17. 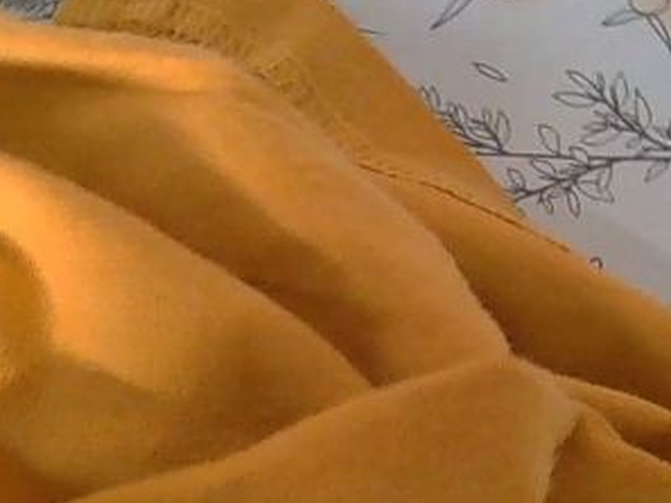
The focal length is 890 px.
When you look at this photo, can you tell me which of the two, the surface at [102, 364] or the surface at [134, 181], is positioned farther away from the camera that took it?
The surface at [134, 181].

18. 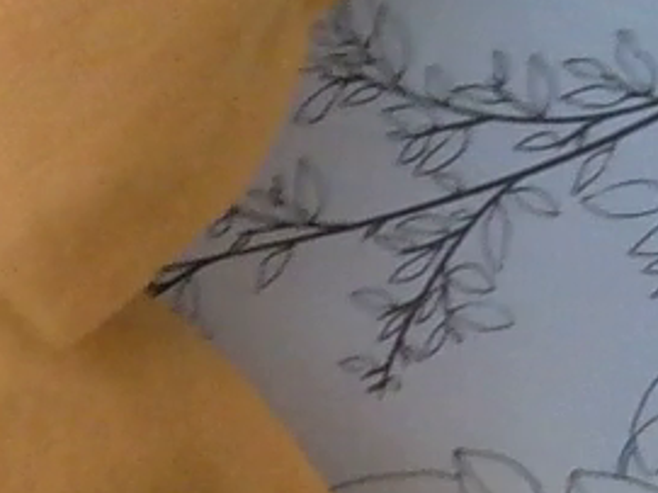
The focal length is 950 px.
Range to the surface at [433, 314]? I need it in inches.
Roughly 3.3in.

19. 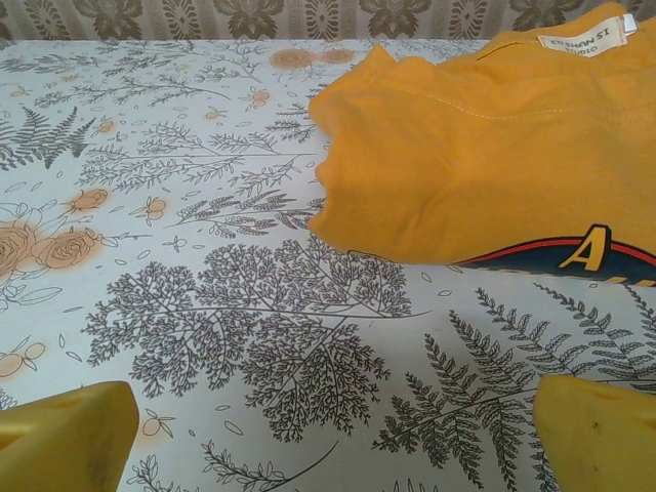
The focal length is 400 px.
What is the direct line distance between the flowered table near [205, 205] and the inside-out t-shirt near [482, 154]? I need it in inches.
Roughly 6.1in.

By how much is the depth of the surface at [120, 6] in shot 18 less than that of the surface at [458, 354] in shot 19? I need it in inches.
4.0in.

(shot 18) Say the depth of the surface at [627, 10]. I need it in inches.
Roughly 3.1in.

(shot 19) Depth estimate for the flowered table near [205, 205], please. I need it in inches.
Roughly 9.4in.

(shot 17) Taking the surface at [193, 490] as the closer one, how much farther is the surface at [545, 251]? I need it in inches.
Roughly 2.1in.

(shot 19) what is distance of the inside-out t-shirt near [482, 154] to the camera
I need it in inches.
Roughly 7.0in.

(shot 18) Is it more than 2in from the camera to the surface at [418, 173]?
Yes.

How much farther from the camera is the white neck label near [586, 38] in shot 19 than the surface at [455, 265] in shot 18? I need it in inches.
4.8in.

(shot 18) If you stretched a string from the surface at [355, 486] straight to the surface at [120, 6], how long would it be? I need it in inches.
Roughly 1.9in.

